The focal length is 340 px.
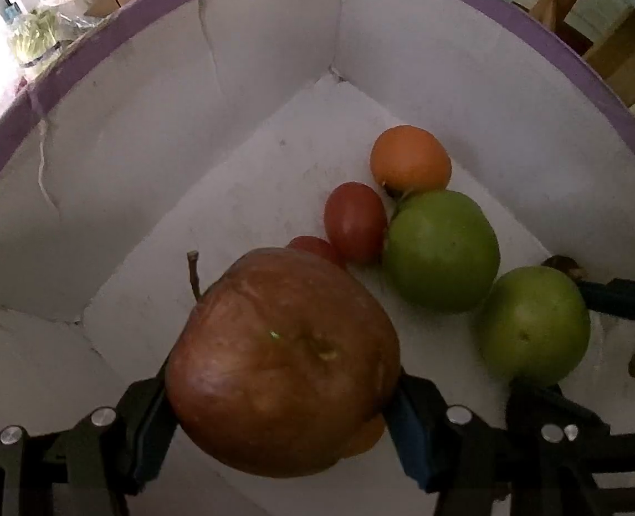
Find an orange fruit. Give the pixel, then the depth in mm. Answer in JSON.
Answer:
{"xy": [409, 157], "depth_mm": 163}

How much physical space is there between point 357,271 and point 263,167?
7.7 centimetres

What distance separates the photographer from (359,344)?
7.8cm

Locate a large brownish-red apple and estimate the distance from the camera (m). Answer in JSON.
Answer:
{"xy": [285, 365], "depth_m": 0.069}

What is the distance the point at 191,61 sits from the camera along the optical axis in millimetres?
131

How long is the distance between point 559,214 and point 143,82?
24.1 cm

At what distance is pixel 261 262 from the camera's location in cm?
8.3

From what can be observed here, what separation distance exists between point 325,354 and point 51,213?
0.416 ft

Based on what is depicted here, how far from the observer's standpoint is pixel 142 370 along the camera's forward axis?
151mm

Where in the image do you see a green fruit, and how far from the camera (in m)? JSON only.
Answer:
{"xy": [534, 325], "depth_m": 0.130}

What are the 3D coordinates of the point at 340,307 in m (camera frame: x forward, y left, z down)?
(0.081, -0.006, 0.012)

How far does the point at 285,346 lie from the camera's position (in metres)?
0.071

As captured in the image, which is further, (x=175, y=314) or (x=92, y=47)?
(x=175, y=314)

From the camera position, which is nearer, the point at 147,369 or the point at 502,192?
the point at 147,369

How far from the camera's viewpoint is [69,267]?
0.139 metres

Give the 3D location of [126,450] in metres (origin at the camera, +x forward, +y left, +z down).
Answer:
(0.060, 0.043, 0.044)

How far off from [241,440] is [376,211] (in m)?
0.118

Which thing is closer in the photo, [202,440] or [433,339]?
[202,440]

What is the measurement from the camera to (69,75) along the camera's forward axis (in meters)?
0.085

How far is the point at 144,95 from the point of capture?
123 millimetres
